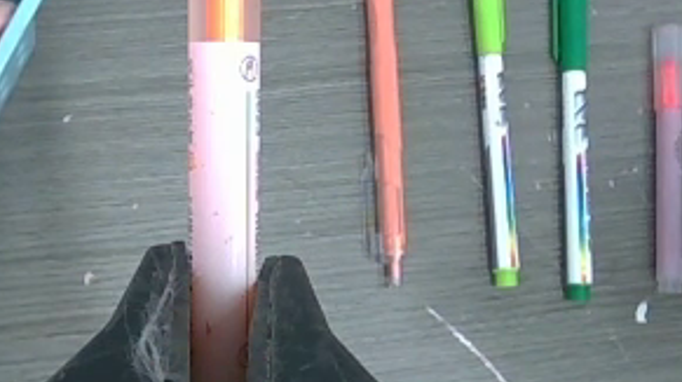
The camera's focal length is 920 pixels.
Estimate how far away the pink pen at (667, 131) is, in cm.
41.0
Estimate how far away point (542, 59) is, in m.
0.408
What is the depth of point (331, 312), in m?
0.380
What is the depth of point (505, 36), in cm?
40.4
